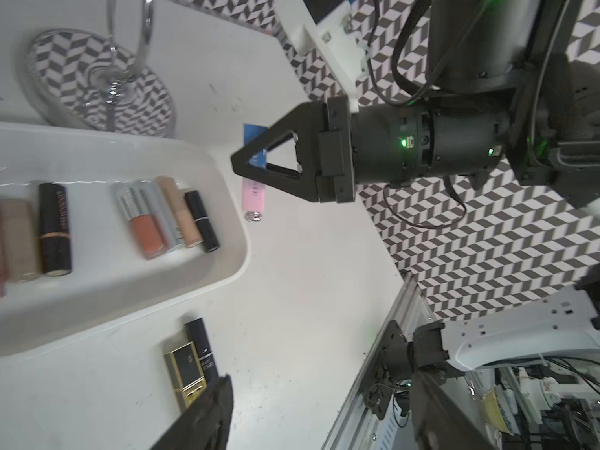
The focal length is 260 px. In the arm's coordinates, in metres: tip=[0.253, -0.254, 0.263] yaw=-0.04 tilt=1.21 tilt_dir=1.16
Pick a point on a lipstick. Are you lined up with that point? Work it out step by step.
Lipstick: at (253, 193)
Going straight down, the gripper lands at: (126, 407)
Gap right in the picture ≈ 0.024 m
Gap up in the picture ≈ 0.166 m
Picture right, in the arm's axes = (cos(yaw), sin(yaw)) = (cos(-0.04), sin(-0.04)) = (0.999, -0.040)
Picture up, in the arm's axes = (-sin(yaw), cos(yaw)) = (0.040, 0.999)
Move = gap right × picture right + gap up × picture up = 0.024 × (0.999, -0.040) + 0.166 × (0.040, 0.999) = (0.031, 0.165) m
Goal = tip + move = (0.253, -0.254) + (0.031, 0.165) = (0.284, -0.089) m
Length of the move = √(0.031² + 0.165²) = 0.168 m
Lined up (within 0.02 m)? 0.168 ≥ 0.02, so no
